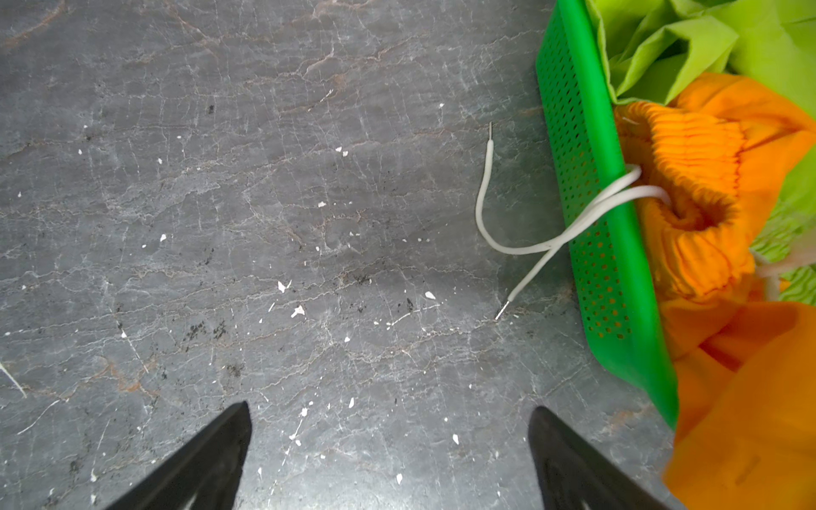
How far ahead, along the approach direction, is the cloth near 718,147 from the gripper fingers?
about 8.6 cm
How far ahead, along the approach direction, is the drawstring near 616,194 from the gripper fingers?
about 9.2 cm
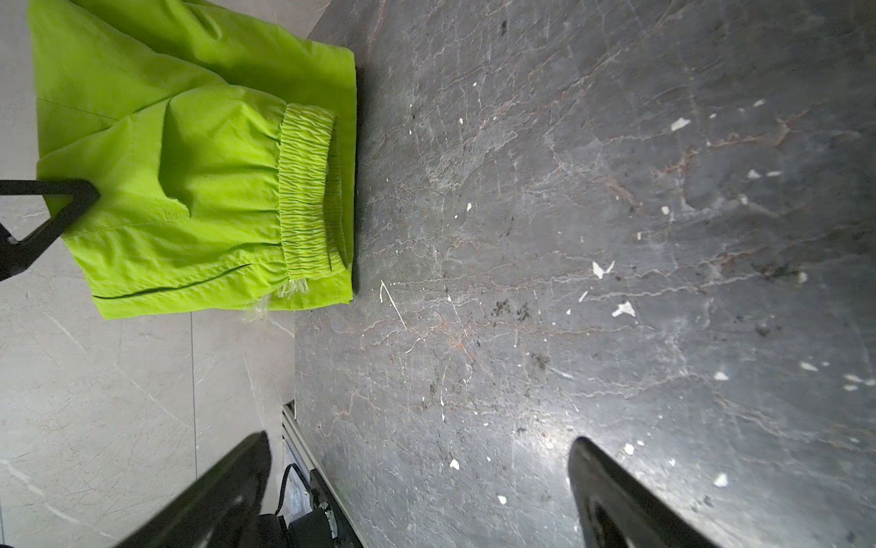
How far ahead, along the approach direction, is the lime green shorts near 196,111 from the gripper fingers?
about 24.1 cm
